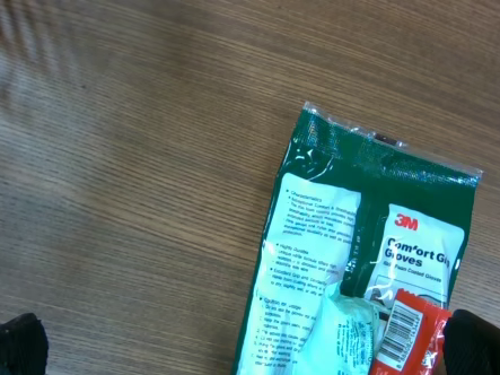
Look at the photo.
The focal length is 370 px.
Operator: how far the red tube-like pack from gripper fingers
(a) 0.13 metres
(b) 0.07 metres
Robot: a
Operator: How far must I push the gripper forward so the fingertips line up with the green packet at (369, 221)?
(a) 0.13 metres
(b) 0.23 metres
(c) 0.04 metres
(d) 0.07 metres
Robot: a
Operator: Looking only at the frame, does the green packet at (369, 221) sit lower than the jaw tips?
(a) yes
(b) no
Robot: b
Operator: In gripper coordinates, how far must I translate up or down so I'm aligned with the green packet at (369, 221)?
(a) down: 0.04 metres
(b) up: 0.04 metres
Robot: a
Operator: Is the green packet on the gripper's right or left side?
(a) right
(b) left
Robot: a
